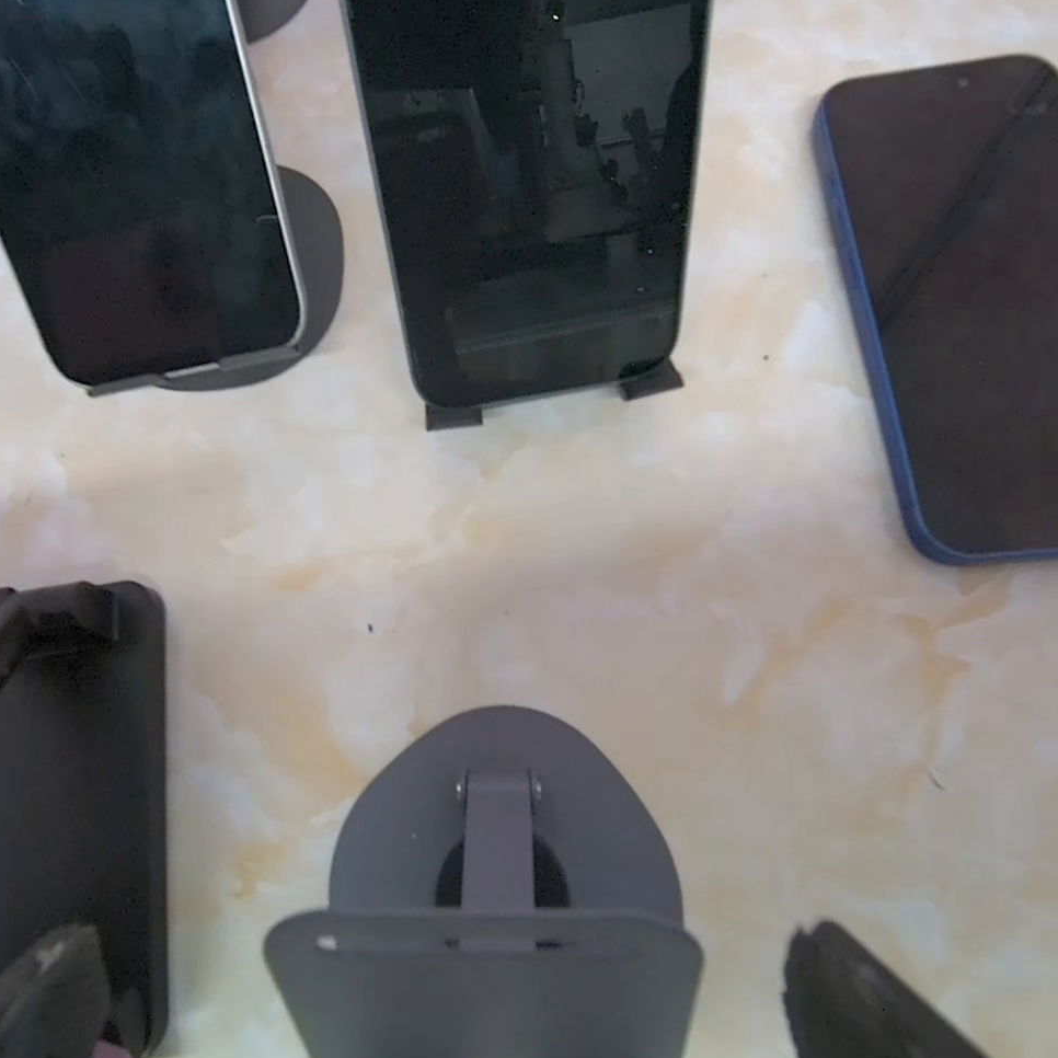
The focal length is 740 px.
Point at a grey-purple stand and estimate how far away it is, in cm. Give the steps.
Pixel: (492, 969)
Edges: (265, 955), (700, 955)
Size in pixels = 700 - 265 = 435 px
Real size ~ 5.6 cm
Depth = focal length * real size / size in pixels = 740 * 5.6 / 435 = 9.5 cm
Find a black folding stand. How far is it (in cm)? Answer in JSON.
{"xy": [2, 755], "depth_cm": 20.4}
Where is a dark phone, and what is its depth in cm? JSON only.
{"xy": [528, 7], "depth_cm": 14.0}
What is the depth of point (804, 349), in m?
0.22
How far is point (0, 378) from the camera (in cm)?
24.7
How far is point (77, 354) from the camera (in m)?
0.20
